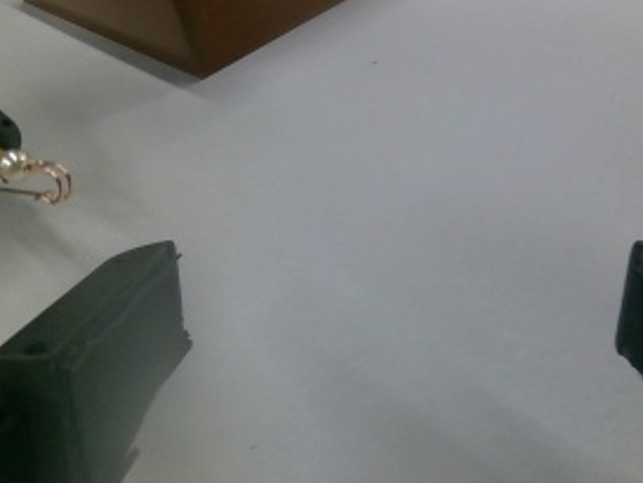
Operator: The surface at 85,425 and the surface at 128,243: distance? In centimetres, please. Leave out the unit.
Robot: 15.5
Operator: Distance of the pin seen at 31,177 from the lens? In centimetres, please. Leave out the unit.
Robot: 19.9
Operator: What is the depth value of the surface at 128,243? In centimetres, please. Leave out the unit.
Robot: 20.1
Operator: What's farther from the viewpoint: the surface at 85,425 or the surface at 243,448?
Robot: surface at 243,448
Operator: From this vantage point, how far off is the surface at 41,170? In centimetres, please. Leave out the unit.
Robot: 18.9
